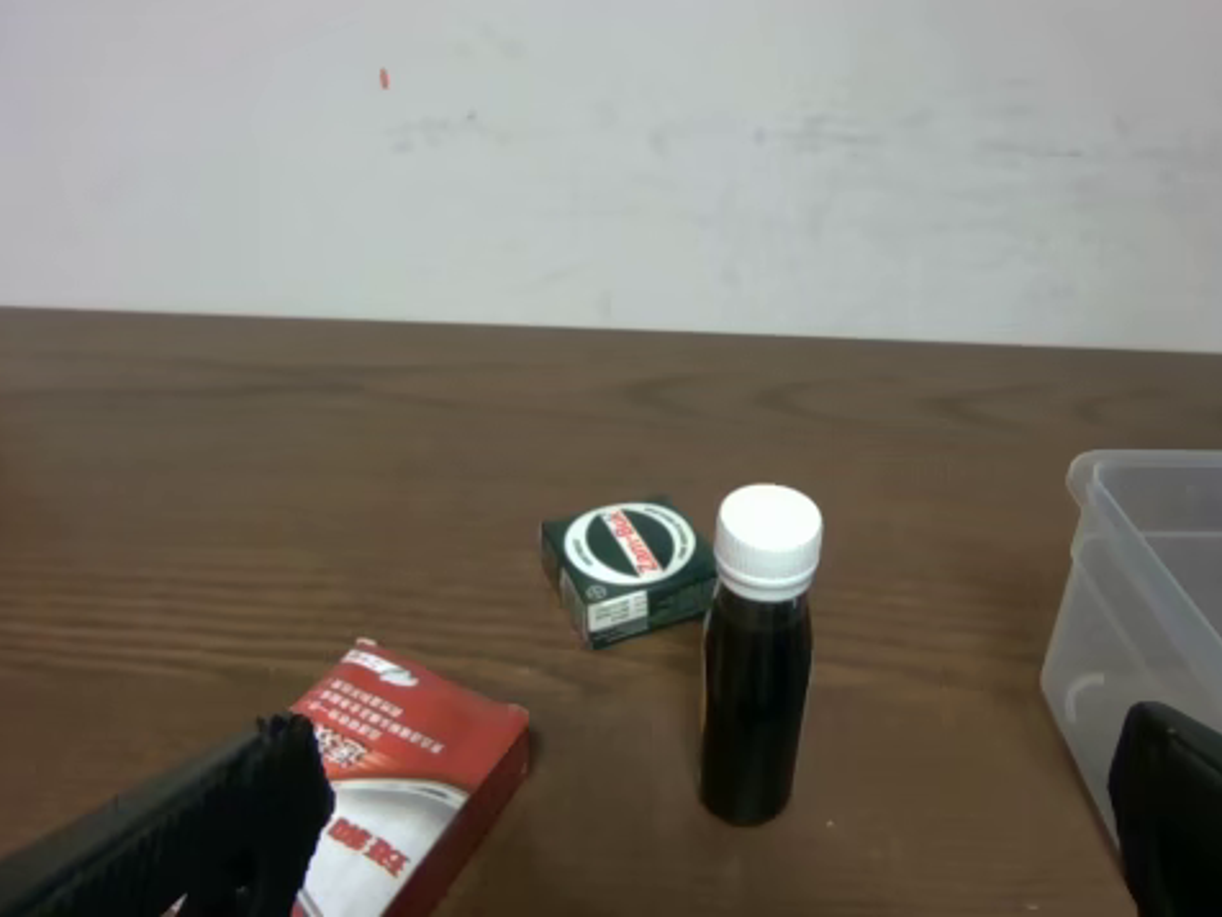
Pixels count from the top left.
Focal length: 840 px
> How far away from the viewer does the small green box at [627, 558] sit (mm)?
349
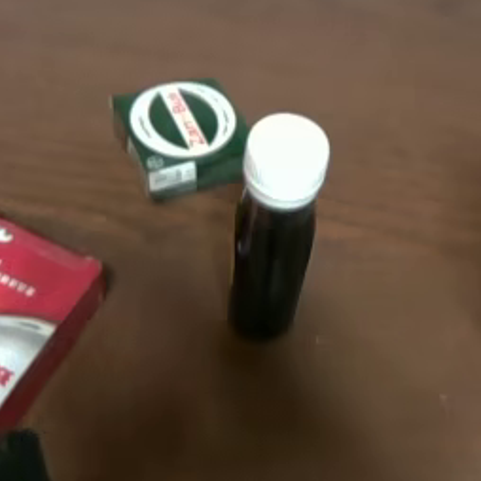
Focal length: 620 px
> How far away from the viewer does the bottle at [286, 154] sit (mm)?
215
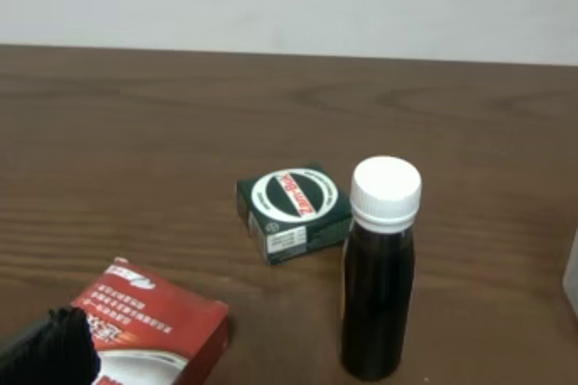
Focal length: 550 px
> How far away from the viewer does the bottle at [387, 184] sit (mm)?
229
